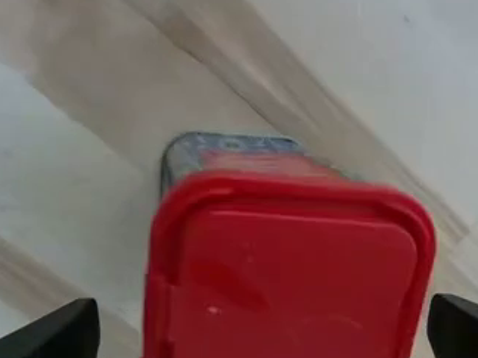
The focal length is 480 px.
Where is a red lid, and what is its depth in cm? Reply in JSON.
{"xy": [276, 333], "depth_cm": 7.8}
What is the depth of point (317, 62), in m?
0.144
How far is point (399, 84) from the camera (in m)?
0.149
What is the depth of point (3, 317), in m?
0.157
